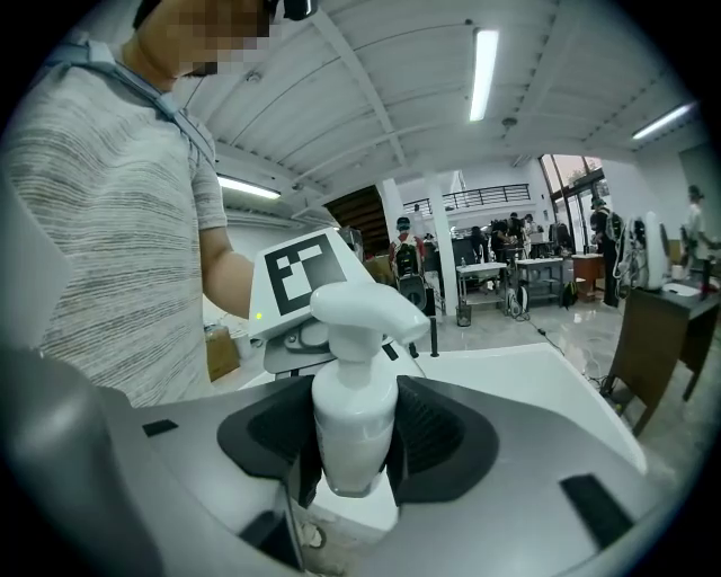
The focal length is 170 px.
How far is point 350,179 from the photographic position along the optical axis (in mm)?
2885

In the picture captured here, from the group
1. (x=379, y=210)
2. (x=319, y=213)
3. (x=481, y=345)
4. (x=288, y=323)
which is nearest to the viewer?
(x=288, y=323)

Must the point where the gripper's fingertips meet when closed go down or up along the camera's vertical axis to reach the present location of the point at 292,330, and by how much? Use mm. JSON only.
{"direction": "up", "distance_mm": 26}

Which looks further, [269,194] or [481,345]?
[269,194]

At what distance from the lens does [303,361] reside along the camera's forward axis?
11.4cm

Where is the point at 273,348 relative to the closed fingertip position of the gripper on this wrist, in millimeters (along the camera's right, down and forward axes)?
(-58, -10, 16)

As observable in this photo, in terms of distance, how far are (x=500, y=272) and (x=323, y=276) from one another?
3326 mm

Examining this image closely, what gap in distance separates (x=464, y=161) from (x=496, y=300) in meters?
2.33

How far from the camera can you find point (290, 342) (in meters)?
0.12

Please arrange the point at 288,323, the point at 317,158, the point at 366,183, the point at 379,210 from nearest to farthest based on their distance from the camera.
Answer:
the point at 288,323, the point at 317,158, the point at 366,183, the point at 379,210

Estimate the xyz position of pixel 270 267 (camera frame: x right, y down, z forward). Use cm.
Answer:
(-6.4, -2.0, 11.8)

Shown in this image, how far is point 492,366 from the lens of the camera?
1.993ft

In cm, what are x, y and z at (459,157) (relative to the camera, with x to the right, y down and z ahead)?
(171.3, -228.5, 213.4)

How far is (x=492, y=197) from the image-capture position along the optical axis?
554.7 cm

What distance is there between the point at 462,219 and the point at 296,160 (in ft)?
23.50

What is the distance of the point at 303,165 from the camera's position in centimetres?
227.6

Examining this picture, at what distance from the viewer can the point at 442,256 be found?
8.398ft

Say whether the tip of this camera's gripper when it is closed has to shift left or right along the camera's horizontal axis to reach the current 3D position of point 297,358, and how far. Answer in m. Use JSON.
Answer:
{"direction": "left", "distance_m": 0.035}

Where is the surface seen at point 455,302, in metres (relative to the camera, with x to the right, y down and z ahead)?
(1.650, 0.143, 2.596)

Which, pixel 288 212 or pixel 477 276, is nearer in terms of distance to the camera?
pixel 477 276

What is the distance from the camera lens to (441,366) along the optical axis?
0.71m

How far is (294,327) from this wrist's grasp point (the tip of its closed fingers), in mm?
50

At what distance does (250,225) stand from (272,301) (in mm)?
4250

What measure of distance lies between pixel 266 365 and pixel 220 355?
275.1cm

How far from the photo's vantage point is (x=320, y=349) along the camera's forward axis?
113 millimetres

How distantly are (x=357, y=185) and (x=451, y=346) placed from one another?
308.4 cm

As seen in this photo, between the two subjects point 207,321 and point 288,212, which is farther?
point 288,212
